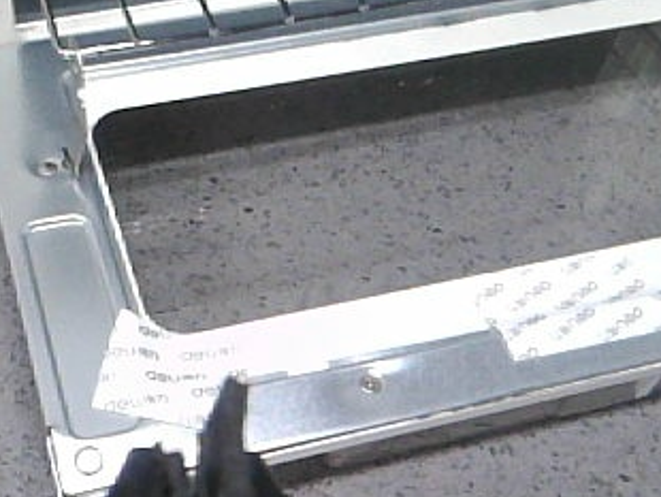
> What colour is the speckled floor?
Grey with dark specks
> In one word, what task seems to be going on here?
Peeling
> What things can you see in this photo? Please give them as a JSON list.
["metal frame", "printed white strips", "screw", "wire rack", "dark gripper tips", "speckled floor"]
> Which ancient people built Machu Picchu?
The Inca
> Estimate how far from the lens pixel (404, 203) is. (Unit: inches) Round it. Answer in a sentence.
From where the picture was taken, pixel (404, 203) is about 14 inches away.
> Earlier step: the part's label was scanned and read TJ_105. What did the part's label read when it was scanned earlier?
The label read TJ_105.
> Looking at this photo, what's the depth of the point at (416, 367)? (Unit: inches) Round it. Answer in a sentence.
Looking through the camera, the point at (416, 367) is about 11 inches away.
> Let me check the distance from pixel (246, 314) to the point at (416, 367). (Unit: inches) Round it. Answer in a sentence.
Measured in 3D, the distance from pixel (246, 314) to the point at (416, 367) is 3 inches.
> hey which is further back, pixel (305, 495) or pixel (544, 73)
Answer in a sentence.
Given pixel (305, 495) and pixel (544, 73), the farther one from the lens is pixel (544, 73).
